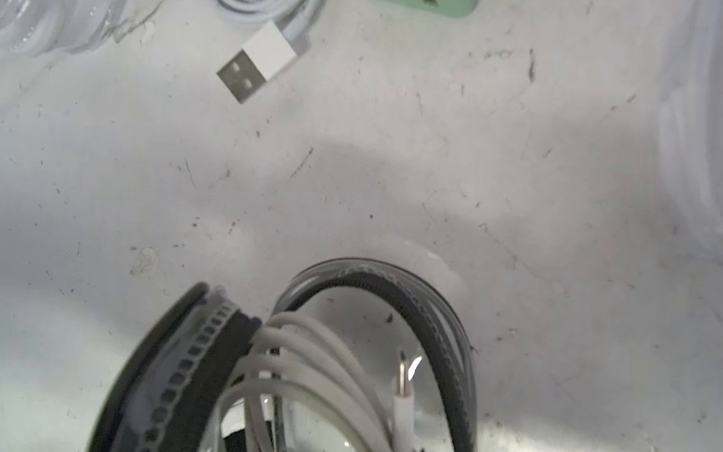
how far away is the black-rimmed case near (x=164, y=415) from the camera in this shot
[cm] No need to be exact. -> Approximately 7 cm
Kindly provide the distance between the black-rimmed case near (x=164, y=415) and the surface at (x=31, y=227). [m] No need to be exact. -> Approximately 0.21 m
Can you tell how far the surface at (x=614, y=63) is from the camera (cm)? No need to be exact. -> Approximately 11 cm
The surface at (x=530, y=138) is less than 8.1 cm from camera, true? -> No
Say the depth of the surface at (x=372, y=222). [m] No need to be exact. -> Approximately 0.14 m
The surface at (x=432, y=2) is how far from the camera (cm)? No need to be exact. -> Approximately 12 cm
